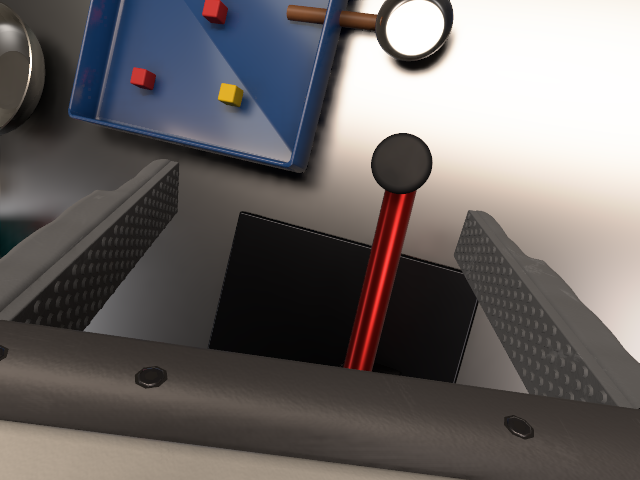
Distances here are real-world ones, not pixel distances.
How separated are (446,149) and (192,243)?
276 mm

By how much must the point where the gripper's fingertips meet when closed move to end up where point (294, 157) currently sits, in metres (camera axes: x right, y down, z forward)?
(-0.024, -0.061, 0.207)

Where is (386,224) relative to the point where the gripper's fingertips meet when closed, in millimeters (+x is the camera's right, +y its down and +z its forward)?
(41, 3, 83)

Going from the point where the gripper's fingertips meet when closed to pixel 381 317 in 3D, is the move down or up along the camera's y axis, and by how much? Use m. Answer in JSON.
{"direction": "down", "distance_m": 0.065}

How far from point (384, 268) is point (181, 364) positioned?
0.755ft

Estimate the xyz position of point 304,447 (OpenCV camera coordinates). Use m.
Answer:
(-0.002, 0.029, 0.063)

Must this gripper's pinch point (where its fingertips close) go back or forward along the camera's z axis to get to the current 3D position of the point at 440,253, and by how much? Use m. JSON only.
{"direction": "forward", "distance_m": 0.205}

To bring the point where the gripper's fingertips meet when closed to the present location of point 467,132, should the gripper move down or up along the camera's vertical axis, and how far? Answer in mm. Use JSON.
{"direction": "up", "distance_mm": 82}

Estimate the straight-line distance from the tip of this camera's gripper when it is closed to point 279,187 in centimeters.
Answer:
26.0

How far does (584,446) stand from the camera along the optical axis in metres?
0.072

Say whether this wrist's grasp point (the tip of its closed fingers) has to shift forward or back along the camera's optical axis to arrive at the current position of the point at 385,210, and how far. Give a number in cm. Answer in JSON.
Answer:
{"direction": "forward", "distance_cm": 8.4}

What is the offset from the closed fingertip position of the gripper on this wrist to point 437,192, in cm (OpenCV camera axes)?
(10.5, -3.0, 20.6)

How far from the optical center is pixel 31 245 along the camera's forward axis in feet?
0.386

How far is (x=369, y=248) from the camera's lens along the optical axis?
417 millimetres

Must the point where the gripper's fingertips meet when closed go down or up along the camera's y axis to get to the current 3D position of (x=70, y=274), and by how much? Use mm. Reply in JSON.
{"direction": "down", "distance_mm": 22}

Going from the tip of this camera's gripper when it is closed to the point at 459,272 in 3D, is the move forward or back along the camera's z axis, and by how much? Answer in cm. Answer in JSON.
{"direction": "forward", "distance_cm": 18.6}

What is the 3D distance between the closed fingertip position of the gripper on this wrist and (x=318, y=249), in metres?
0.226

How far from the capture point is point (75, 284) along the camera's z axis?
0.118 meters

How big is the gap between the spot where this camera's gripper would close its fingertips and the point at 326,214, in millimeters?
238

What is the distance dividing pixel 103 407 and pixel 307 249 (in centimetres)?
37.3
